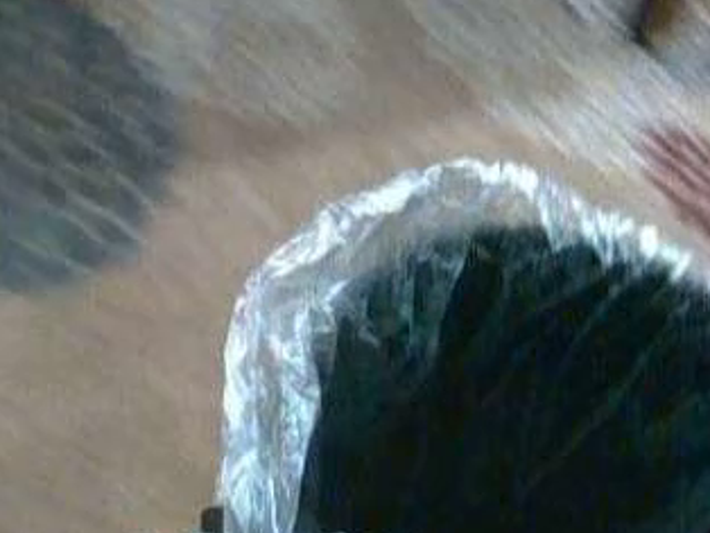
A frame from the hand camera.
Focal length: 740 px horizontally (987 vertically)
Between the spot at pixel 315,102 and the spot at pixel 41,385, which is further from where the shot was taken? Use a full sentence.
Between the spot at pixel 41,385 and the spot at pixel 315,102, the more distant from the lens is the spot at pixel 315,102.

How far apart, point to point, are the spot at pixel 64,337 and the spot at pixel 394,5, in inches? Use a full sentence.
The straight-line distance between the spot at pixel 64,337 and the spot at pixel 394,5 is 25.3 in.

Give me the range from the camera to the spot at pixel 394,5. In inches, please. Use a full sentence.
The depth of the spot at pixel 394,5 is 41.1 in.

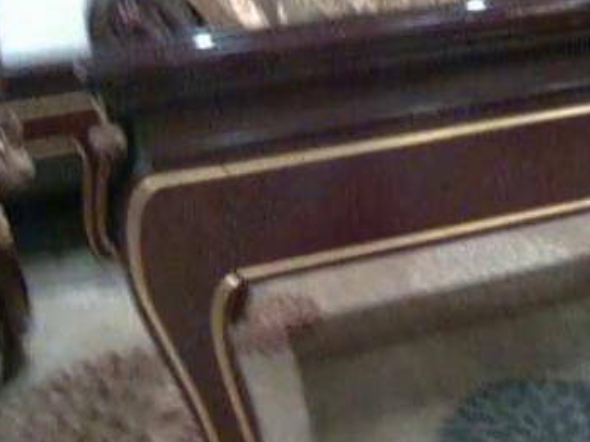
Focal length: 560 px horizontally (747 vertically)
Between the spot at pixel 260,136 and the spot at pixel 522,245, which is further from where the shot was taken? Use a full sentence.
Between the spot at pixel 522,245 and the spot at pixel 260,136, the more distant from the lens is the spot at pixel 522,245.

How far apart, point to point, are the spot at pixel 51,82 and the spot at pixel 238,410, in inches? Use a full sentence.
The straight-line distance between the spot at pixel 51,82 and the spot at pixel 238,410 is 51.4 in.

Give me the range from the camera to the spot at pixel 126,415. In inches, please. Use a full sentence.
The depth of the spot at pixel 126,415 is 42.1 in.

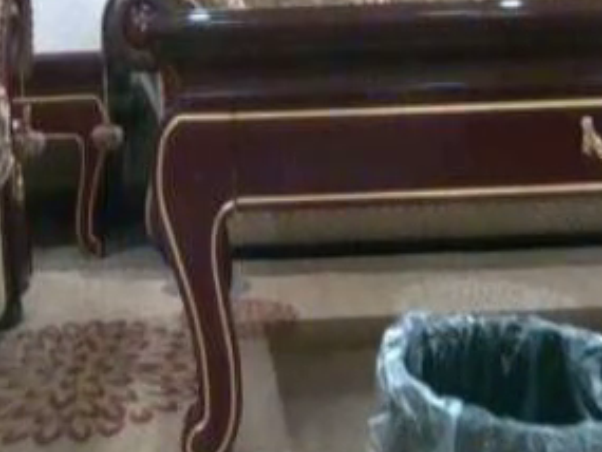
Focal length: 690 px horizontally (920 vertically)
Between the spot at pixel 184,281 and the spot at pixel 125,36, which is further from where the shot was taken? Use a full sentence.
Between the spot at pixel 125,36 and the spot at pixel 184,281, the more distant from the lens is the spot at pixel 125,36.

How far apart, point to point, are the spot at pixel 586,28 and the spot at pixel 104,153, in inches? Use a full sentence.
The straight-line distance between the spot at pixel 586,28 and the spot at pixel 104,153 is 57.5 in.

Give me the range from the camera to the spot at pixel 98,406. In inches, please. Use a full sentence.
The depth of the spot at pixel 98,406 is 46.6 in.

